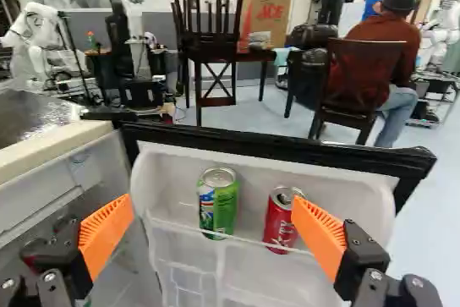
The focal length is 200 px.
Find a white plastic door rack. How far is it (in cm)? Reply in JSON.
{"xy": [165, 184], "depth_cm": 39.0}
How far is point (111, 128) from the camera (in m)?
0.358
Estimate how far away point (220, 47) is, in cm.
189.0
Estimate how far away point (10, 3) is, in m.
3.223
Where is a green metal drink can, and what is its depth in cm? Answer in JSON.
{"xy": [218, 202], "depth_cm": 30.1}
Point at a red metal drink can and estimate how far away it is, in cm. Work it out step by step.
Position in the image: (282, 221)
Endpoints: (277, 244), (288, 188)
Size in the image = √((288 − 277)² + (244 − 188)²) = 57 px
True size ≈ 9.0 cm
Depth = focal length × true size / size in the image = 200 × 9.0 / 57 = 31.6 cm
